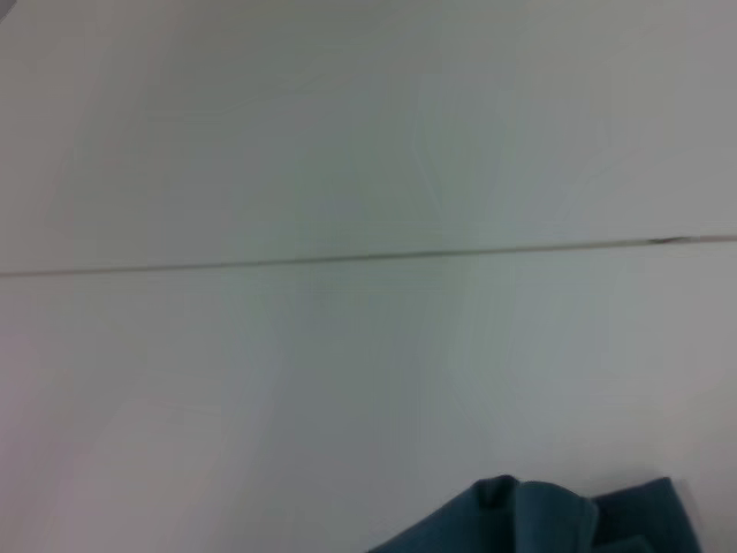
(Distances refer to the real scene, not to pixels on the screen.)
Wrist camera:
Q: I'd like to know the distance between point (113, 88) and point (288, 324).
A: Close to 14.1 inches.
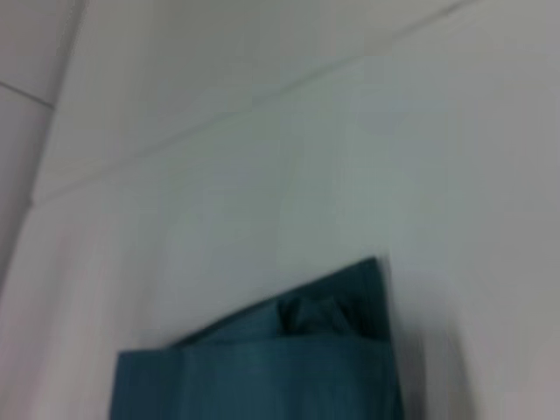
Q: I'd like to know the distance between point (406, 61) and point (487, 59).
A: Close to 2.3 inches.
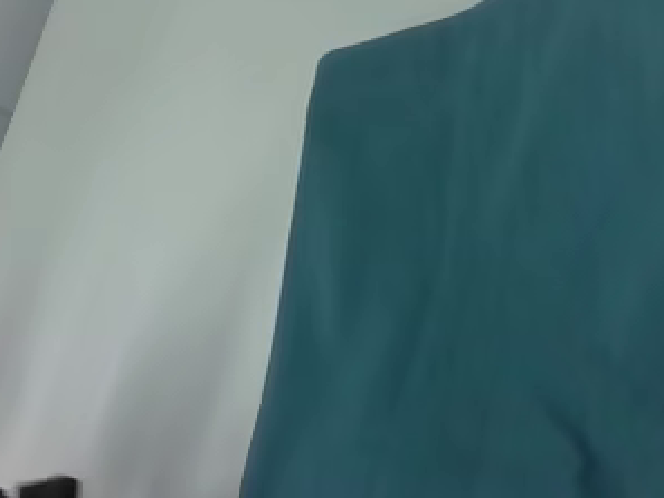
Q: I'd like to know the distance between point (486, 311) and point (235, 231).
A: Close to 7.0 inches.
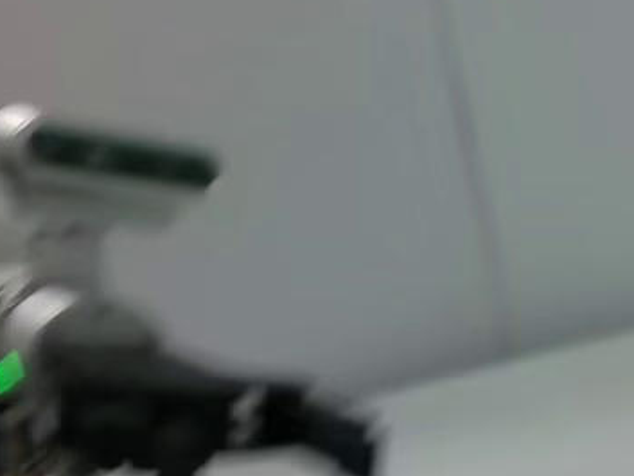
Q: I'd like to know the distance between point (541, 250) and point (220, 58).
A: Close to 12.8 inches.
